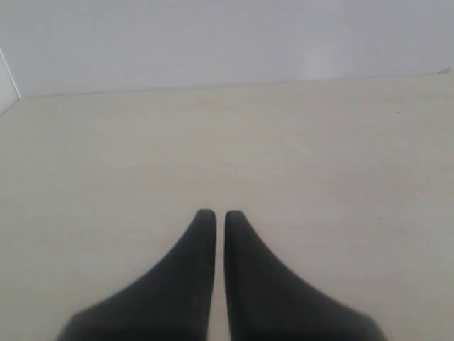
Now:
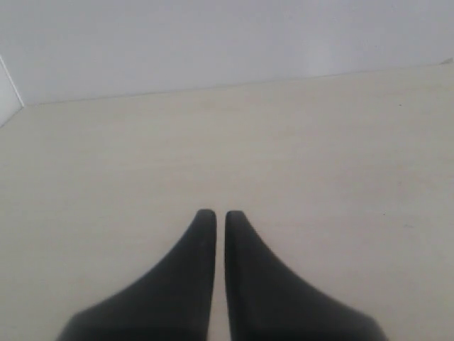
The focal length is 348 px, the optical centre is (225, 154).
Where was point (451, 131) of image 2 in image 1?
[448, 140]
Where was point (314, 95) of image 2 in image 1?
[313, 99]
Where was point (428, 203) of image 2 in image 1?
[425, 210]
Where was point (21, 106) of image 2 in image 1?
[18, 98]
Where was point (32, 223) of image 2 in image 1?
[27, 216]
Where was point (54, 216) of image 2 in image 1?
[49, 210]
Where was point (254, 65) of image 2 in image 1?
[254, 67]
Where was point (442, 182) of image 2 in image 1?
[438, 190]
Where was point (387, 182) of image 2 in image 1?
[384, 188]
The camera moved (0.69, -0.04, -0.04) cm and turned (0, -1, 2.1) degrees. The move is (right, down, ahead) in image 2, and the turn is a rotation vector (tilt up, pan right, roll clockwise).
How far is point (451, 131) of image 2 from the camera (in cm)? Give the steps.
Same point in image 1: (448, 140)
Lens distortion: small
With the camera's turn undone = (448, 140) rotated by (0, 1, -2.1) degrees = (456, 131)
Disparity in x = 456 - 451 = 5 px, too small to triangulate
Estimated depth ≈ 47.0 cm
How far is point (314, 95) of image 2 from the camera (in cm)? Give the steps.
Same point in image 1: (313, 99)
Lens distortion: small
With the camera's turn undone = (313, 99) rotated by (0, 1, -2.1) degrees = (317, 95)
Disparity in x = 317 - 314 = 3 px, too small to triangulate
Estimated depth ≈ 60.5 cm
